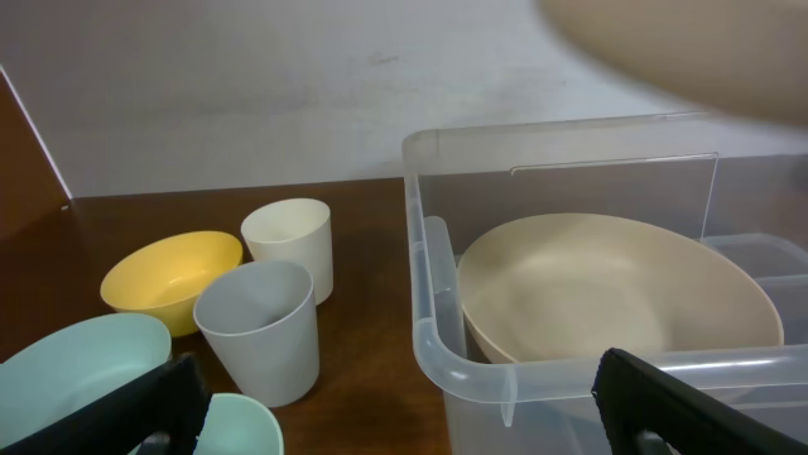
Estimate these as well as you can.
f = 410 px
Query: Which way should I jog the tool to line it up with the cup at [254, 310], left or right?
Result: left
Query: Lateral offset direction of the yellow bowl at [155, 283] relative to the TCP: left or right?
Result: left
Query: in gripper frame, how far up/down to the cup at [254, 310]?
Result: 0.113 m down
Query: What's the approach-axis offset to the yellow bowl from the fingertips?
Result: 0.264 m
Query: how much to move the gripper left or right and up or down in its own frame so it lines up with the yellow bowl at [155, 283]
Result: 0.246 m left, then 0.153 m down
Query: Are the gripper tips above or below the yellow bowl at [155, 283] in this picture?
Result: below
